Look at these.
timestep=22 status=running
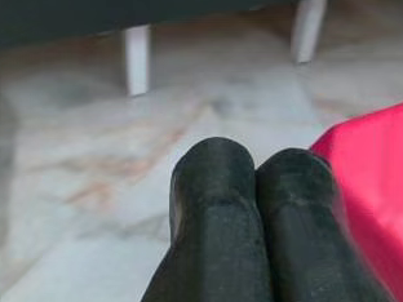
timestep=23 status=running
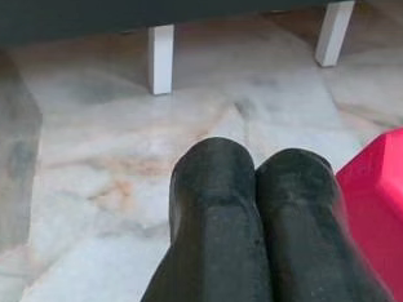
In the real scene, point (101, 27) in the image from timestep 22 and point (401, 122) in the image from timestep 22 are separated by 23 in, point to point.
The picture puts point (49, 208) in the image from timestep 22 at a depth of 34 in.
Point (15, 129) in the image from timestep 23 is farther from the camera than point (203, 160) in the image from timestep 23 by 35 in.
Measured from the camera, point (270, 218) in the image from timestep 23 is 3 in away.
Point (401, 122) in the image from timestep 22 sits 15 in from the camera.
